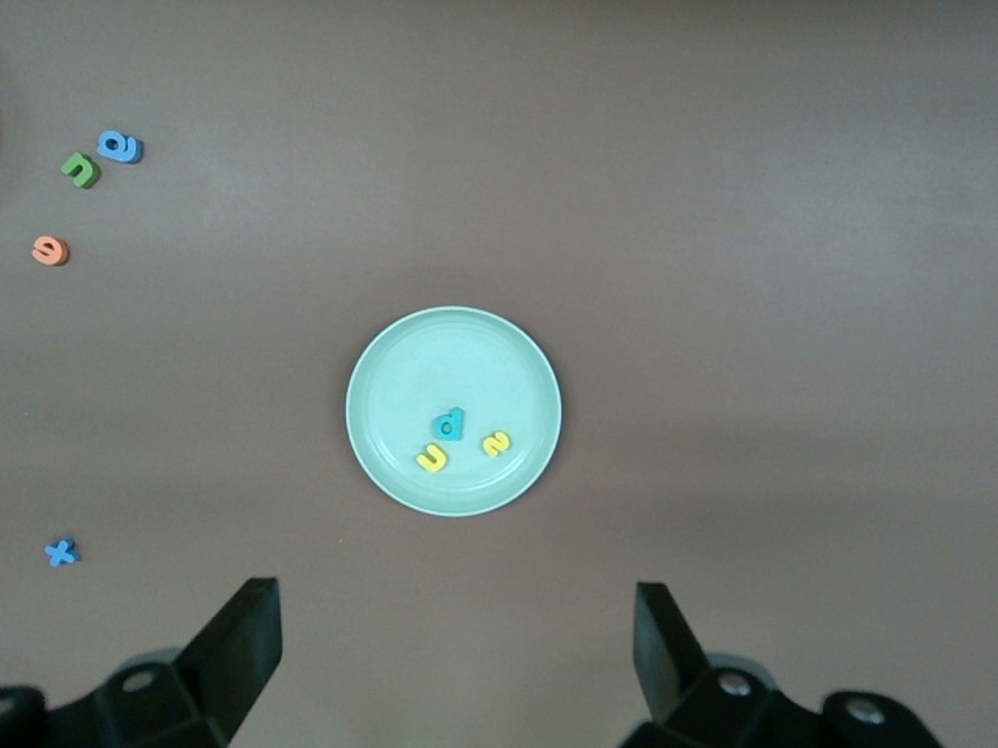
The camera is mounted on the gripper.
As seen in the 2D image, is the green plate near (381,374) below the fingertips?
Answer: No.
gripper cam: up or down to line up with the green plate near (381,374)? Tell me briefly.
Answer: Needs to go up.
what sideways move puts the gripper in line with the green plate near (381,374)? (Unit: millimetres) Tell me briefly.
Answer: Around 99 mm left.
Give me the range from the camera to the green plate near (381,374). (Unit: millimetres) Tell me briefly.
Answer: 565 mm.
